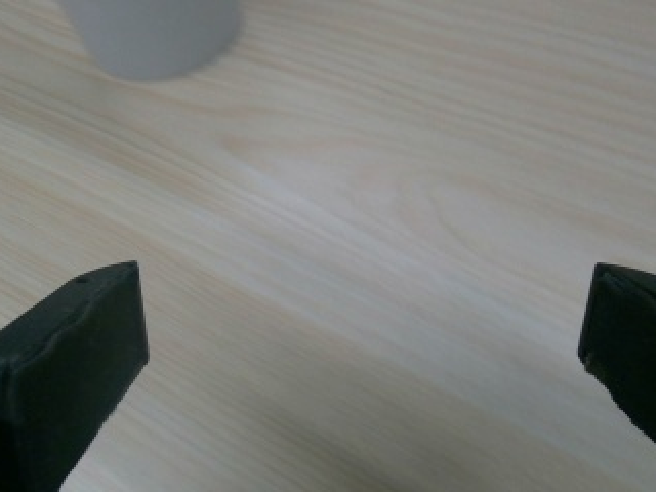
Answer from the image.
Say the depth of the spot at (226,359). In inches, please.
I'd say 5.8 inches.
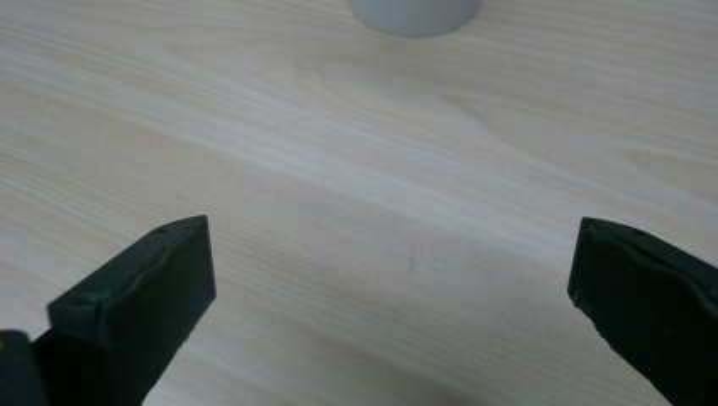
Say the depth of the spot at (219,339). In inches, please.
I'd say 5.5 inches.
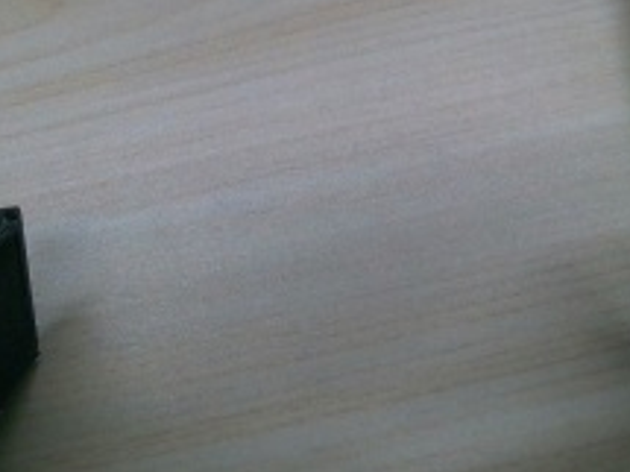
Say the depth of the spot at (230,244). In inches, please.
I'd say 4.1 inches.
